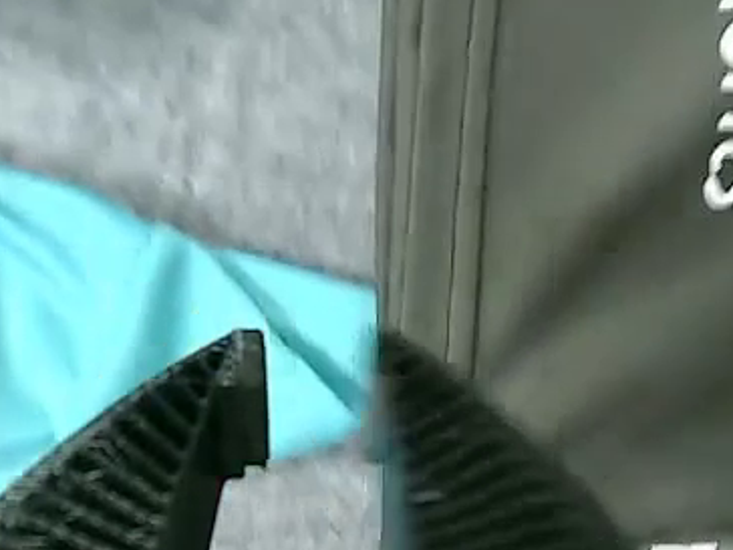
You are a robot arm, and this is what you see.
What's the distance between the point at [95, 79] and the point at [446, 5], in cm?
My estimate is 8.2 centimetres.

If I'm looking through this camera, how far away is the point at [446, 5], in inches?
Looks like 7.9 inches.

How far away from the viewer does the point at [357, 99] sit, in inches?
Estimated at 8.1 inches.

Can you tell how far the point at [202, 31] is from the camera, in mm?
About 206 millimetres from the camera.

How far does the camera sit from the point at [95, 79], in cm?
Estimated at 20.7 centimetres.

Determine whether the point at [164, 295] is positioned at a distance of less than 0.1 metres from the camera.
No.

